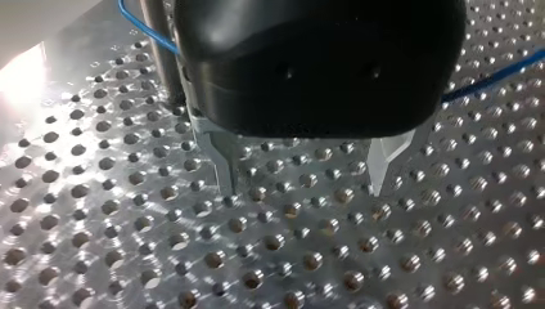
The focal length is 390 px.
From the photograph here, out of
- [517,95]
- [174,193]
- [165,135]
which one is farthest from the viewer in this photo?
[517,95]

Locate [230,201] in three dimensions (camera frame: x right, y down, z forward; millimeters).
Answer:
(-24, 18, 199)

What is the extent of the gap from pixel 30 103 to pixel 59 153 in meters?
0.049

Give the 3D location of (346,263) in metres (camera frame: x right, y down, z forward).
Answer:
(0.032, 0.045, 0.181)

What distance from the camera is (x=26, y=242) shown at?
18.3 centimetres

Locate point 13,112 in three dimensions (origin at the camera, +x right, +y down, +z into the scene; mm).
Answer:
(-156, -32, 232)

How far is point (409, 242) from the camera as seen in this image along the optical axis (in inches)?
7.39

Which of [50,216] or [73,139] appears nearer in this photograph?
[50,216]

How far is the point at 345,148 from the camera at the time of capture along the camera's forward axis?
0.221 metres

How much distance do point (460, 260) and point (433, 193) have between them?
0.037 meters

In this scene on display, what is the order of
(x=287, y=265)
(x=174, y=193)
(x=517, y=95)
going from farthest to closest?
1. (x=517, y=95)
2. (x=174, y=193)
3. (x=287, y=265)

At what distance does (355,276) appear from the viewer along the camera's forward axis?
0.580 ft

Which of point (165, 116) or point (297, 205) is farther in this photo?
point (165, 116)

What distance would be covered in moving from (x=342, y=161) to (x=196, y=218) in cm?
8.5

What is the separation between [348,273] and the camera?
0.582 feet

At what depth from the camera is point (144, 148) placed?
218mm

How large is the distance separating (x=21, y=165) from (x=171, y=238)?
9.6 cm

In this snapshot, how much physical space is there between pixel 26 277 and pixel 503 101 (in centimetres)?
27.9

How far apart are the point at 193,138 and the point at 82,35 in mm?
130

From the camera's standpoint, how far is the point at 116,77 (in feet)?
0.827

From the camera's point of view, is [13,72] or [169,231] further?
[13,72]

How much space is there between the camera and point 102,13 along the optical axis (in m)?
0.294

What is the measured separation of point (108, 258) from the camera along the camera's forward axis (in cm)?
17.9
